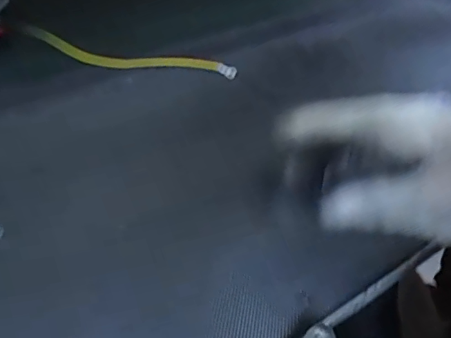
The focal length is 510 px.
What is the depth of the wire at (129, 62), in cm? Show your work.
Opposite edges: (22, 32), (236, 73)
True size ≈ 22.6 cm
Size in pixels = √((236 − 22)² + (73 − 32)²) = 218 px
Depth = focal length × true size / size in pixels = 510 × 22.6 / 218 = 52.9 cm
